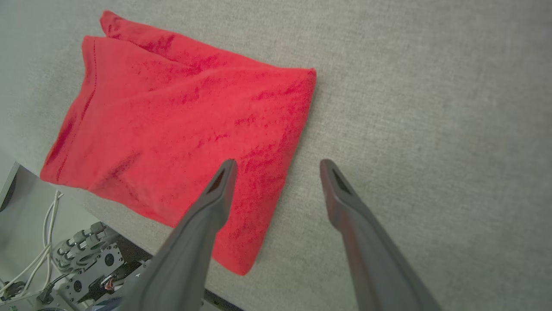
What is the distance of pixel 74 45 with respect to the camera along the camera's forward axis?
0.816 feet

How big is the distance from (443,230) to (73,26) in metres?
0.444

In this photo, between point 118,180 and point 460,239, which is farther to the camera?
point 118,180

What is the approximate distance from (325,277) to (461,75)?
17.9 centimetres

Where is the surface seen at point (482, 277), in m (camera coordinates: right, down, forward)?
(0.137, 0.082, 0.131)

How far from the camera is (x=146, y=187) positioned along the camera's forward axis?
161 millimetres

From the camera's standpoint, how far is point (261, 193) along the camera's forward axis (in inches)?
6.18

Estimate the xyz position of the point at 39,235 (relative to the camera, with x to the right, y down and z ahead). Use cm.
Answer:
(-80.4, 28.1, 67.7)

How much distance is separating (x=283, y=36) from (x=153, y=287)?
7.61 inches

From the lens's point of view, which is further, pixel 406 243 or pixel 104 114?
pixel 104 114

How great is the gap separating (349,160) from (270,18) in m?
0.145

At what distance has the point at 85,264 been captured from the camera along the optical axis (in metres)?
0.421

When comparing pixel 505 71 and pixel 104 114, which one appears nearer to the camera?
pixel 505 71

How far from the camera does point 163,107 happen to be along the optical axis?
0.173 m

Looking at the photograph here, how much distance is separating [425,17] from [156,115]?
0.757ft

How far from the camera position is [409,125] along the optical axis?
15.1cm

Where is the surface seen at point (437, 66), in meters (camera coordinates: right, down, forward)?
(0.122, -0.065, 0.154)

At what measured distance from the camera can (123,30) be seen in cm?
19.3

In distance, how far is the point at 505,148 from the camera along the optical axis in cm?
13.6

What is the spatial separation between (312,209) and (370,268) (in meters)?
0.100

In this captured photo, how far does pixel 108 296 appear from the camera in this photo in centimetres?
42.8
